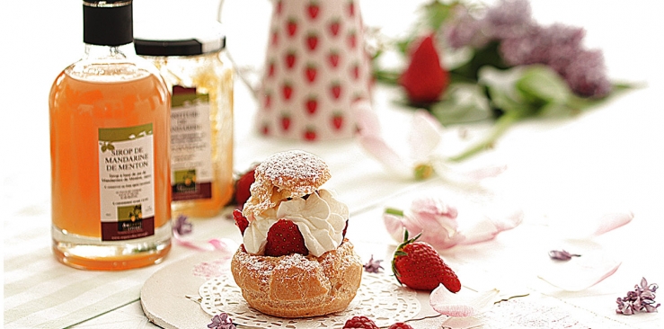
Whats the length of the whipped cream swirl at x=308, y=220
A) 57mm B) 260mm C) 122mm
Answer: A
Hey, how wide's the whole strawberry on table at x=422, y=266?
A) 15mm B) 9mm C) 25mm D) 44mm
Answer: C
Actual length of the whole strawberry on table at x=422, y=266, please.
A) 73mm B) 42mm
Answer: B
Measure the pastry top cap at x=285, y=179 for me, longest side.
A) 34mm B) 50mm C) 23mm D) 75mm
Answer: B
